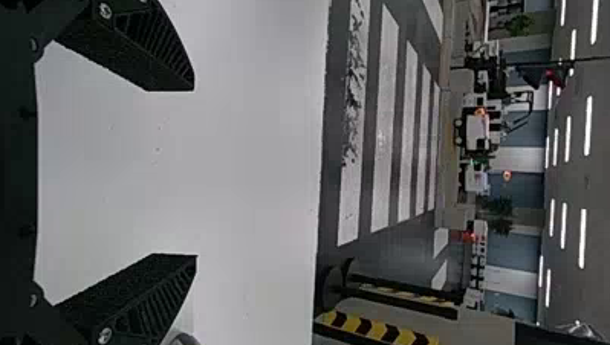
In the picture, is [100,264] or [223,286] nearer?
[100,264]

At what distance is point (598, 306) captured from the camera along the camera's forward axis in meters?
5.539

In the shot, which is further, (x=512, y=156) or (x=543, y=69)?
(x=512, y=156)

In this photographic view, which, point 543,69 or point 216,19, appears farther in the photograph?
point 543,69

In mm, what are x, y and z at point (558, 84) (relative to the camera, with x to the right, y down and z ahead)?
(4169, -1444, 5264)

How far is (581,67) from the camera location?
24.916ft

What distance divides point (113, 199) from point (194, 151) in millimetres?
114

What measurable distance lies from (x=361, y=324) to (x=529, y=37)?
555.84 inches

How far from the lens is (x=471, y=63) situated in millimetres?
6432

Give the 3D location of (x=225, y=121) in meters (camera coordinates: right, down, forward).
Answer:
(-0.111, -0.072, 0.470)

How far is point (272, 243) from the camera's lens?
576 mm

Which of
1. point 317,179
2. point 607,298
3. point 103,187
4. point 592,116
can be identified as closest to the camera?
point 103,187

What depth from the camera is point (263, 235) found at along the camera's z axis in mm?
556

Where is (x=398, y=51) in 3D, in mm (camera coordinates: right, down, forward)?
(1057, -1375, 3705)

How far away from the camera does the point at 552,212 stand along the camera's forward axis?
408.10 inches

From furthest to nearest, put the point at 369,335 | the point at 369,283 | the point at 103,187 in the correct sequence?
1. the point at 369,283
2. the point at 369,335
3. the point at 103,187

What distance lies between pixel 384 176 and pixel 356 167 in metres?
0.787

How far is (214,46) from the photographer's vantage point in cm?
44.8

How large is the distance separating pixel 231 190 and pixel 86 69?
232mm

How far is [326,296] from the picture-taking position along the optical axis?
2.390 m

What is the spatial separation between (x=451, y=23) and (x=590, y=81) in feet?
11.399

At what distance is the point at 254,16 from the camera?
511 mm

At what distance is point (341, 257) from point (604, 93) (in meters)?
6.483
